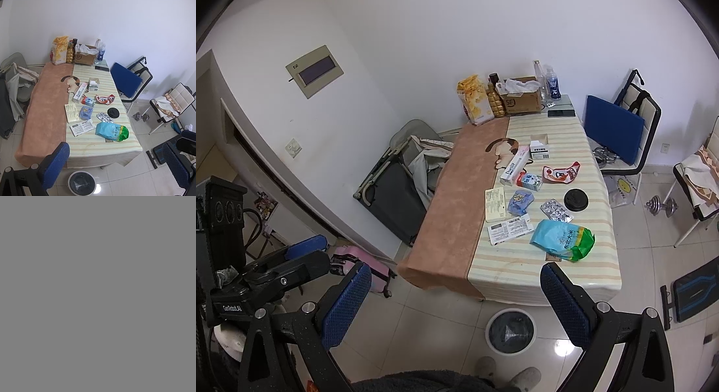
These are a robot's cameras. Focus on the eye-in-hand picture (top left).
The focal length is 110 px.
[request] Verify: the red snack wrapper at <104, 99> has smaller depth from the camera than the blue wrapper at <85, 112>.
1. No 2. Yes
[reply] 1
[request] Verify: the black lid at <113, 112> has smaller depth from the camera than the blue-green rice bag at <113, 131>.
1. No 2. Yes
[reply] 1
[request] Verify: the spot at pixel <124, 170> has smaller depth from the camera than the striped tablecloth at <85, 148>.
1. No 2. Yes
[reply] 1
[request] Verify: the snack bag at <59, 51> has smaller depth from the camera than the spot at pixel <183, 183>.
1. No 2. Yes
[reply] 1
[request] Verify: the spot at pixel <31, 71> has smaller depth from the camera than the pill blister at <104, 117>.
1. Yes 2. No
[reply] 2
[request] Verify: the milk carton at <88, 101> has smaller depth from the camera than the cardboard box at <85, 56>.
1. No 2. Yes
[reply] 2
